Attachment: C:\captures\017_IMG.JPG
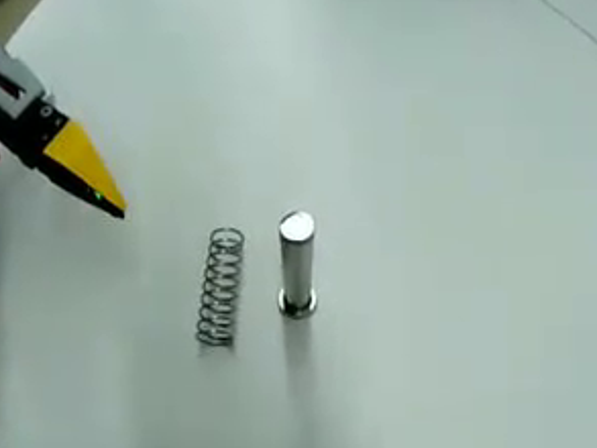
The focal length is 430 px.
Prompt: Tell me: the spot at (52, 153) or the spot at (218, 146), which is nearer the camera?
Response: the spot at (52, 153)

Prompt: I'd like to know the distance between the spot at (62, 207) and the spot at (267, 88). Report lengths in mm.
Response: 147mm

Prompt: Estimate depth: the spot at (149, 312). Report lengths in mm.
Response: 183mm

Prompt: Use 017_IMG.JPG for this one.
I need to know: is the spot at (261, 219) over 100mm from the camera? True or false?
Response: true

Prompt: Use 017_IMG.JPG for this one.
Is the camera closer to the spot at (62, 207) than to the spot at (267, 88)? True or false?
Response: true

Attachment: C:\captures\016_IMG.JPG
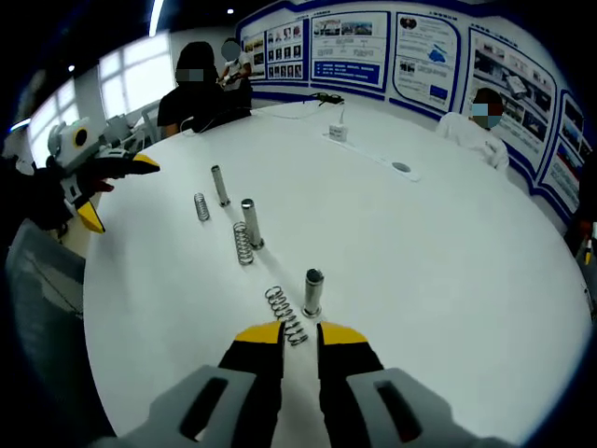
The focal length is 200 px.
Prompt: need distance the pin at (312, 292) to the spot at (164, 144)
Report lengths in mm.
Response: 689mm

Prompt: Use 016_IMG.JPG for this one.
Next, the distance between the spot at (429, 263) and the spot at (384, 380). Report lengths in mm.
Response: 184mm

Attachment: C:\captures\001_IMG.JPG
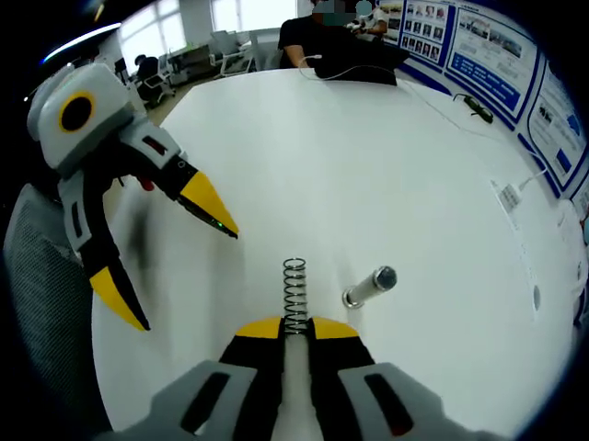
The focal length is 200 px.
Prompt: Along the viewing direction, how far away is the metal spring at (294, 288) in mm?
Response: 130mm

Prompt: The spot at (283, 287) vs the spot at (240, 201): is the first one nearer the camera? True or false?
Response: true

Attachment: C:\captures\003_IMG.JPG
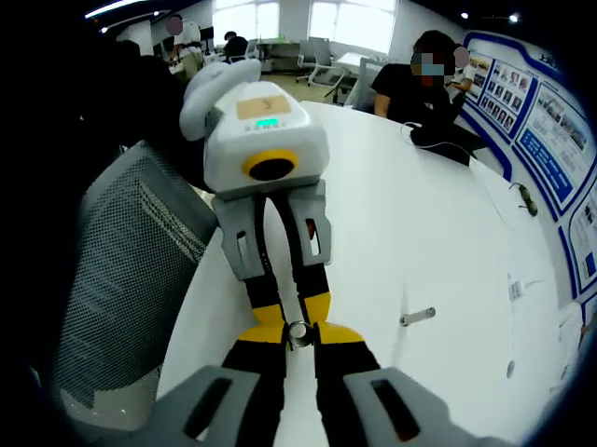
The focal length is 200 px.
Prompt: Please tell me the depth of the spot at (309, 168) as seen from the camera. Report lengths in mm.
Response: 109mm

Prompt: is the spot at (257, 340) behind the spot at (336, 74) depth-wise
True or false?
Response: false

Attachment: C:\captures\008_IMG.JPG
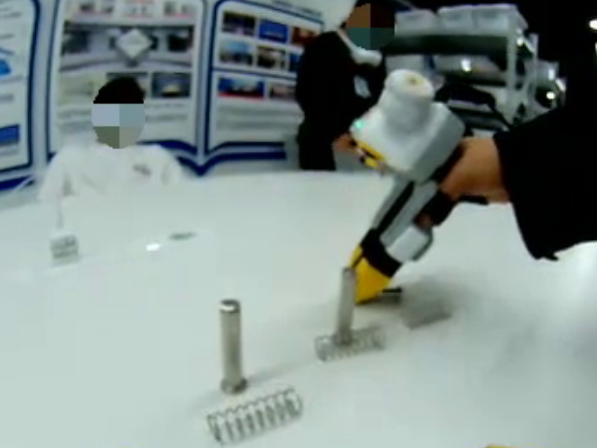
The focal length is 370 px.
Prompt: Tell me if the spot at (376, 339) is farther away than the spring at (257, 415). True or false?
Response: true

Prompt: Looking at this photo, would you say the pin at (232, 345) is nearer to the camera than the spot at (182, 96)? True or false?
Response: true

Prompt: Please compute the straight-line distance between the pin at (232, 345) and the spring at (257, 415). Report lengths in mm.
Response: 42mm

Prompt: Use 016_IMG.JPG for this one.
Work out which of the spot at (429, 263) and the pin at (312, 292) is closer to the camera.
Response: the pin at (312, 292)

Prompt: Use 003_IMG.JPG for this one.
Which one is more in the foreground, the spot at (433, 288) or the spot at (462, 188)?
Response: the spot at (433, 288)

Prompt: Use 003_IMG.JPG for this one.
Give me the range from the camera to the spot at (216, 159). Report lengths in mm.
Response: 79mm

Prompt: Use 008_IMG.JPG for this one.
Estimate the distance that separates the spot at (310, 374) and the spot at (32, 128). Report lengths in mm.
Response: 2072mm

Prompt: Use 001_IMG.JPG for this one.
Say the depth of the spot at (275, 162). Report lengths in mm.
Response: 195mm

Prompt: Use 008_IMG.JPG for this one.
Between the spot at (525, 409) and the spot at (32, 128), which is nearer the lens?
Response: the spot at (525, 409)

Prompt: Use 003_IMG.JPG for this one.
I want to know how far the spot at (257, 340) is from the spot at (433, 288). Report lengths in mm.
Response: 263mm

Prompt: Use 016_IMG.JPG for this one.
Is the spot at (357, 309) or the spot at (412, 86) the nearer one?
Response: the spot at (357, 309)

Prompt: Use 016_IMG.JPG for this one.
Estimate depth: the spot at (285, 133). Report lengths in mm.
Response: 459mm

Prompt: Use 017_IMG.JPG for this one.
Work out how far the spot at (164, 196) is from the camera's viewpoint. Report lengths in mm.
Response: 221mm

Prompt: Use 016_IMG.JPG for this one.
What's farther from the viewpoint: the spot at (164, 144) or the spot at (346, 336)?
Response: the spot at (164, 144)

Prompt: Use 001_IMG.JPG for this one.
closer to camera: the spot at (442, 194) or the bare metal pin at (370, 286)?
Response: the bare metal pin at (370, 286)

